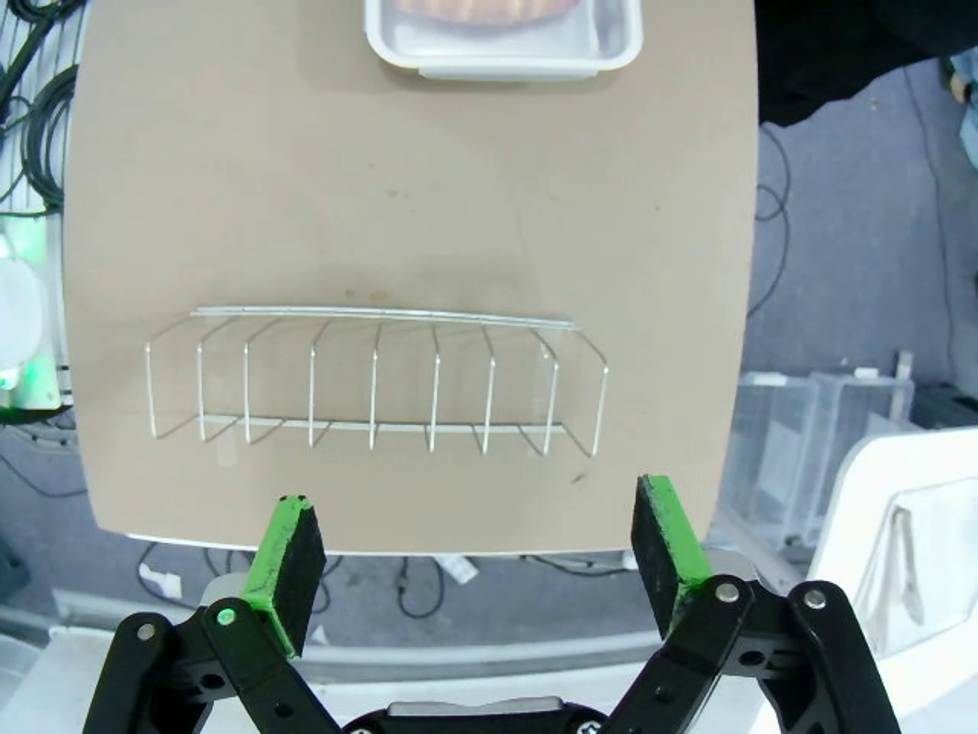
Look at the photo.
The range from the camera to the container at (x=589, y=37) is 15.1 inches.
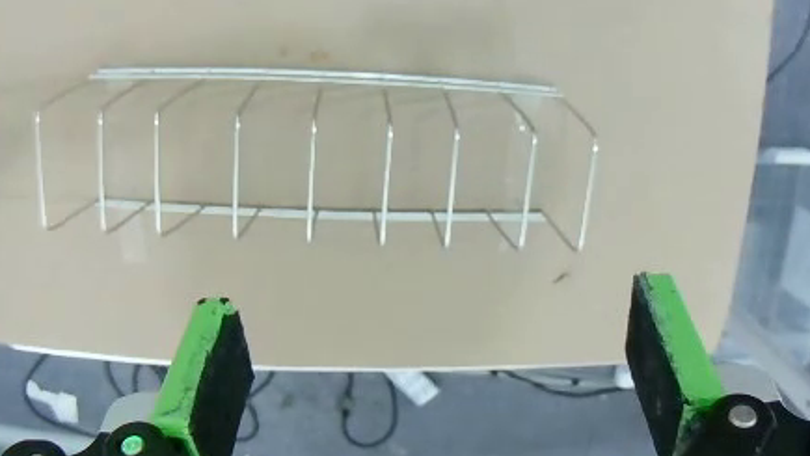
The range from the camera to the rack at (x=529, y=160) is 17.6 inches.
